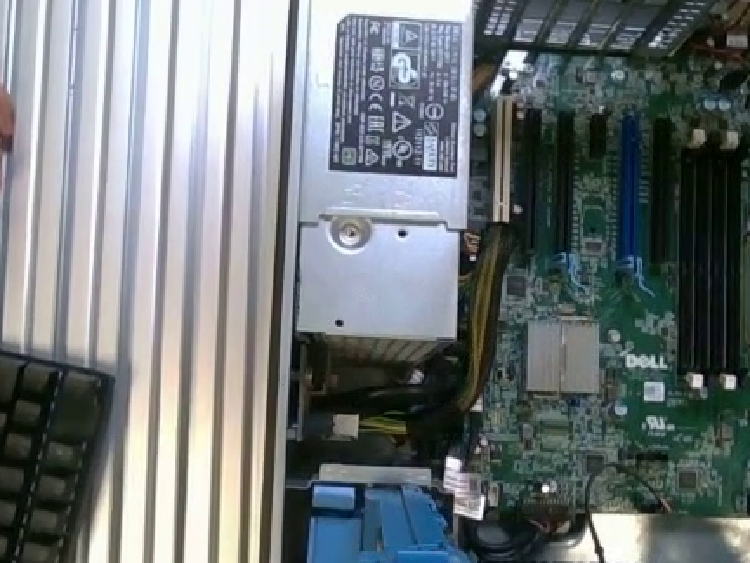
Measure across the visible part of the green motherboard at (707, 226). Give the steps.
Physical size ≈ 28.4 cm
Opposite edges: (699, 515), (713, 58)
Apparent size = √((713 − 699)² + (515 − 58)²) = 457 px
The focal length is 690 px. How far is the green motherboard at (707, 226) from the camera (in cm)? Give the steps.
Depth = focal length × physical size / apparent size = 690 × 28.4 / 457 = 42.9 cm
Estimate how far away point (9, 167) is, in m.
0.43
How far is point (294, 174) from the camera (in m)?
0.26
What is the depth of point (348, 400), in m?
0.33
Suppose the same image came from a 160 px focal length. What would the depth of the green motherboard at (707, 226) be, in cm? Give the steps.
Depth = focal length × physical size / apparent size = 160 × 28.4 / 457 = 9.9 cm
